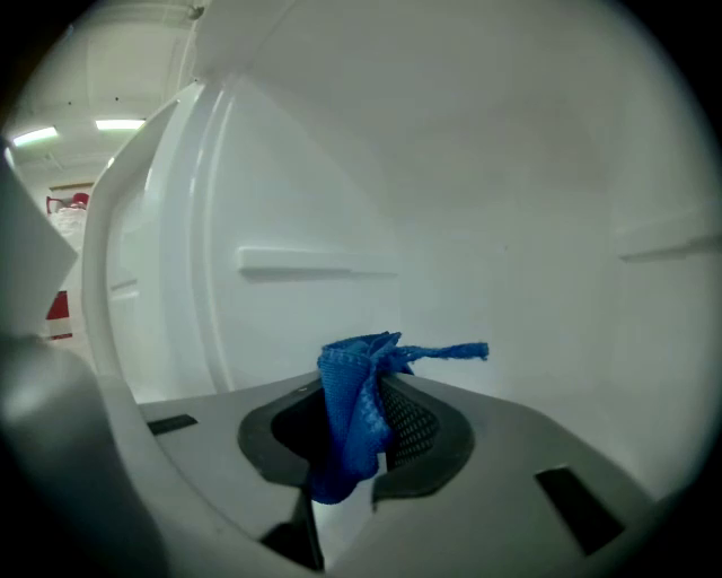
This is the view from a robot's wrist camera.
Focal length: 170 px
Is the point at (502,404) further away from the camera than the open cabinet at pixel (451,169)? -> no
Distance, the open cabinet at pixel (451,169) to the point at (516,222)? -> 74 millimeters
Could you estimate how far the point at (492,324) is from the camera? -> 122 millimeters
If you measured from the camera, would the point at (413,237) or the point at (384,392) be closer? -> the point at (384,392)
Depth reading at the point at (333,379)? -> 83 millimeters
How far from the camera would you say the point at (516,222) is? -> 103 millimeters
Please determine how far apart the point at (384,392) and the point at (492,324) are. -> 109 millimeters
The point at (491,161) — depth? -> 106 millimeters
